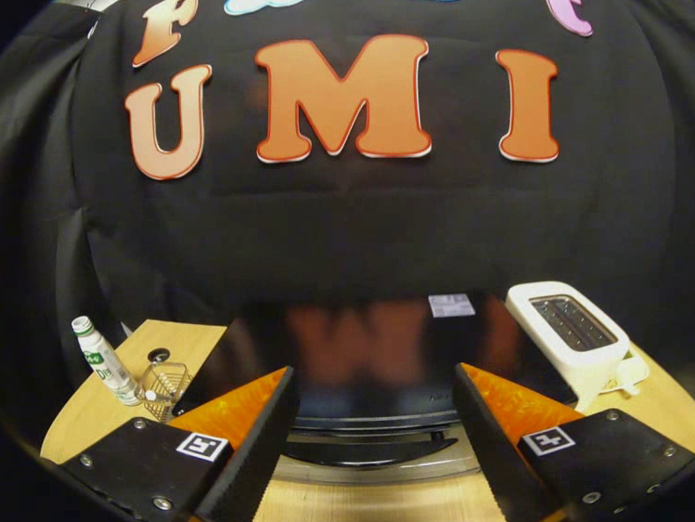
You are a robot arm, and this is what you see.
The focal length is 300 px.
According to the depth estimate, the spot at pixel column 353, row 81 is 504 mm from the camera.
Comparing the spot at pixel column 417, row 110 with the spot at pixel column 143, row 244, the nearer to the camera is the spot at pixel column 417, row 110.
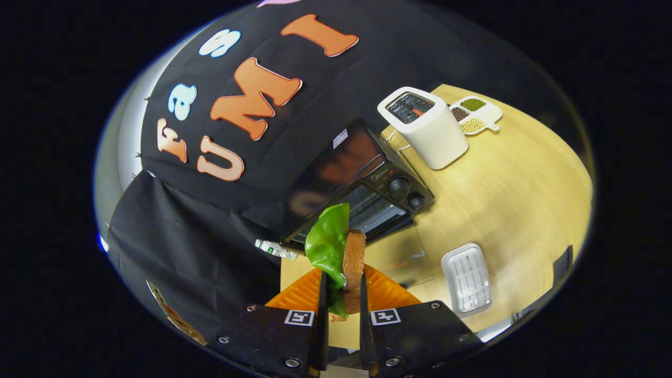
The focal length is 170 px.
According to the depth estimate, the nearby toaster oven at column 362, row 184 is 264 mm from the camera.
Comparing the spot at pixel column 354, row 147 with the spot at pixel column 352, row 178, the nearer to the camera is the spot at pixel column 352, row 178.
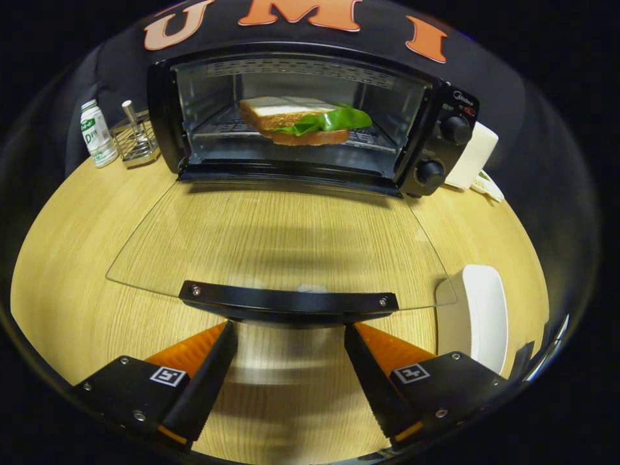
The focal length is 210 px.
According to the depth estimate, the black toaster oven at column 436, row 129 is 162 mm from the camera.
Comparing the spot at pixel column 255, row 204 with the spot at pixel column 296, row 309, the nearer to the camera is the spot at pixel column 296, row 309.
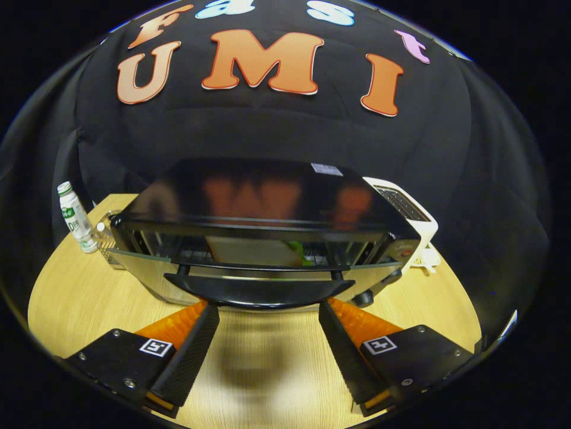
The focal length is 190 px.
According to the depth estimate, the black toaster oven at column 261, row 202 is 184 mm from the camera.
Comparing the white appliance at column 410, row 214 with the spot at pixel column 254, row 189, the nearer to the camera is the spot at pixel column 254, row 189.
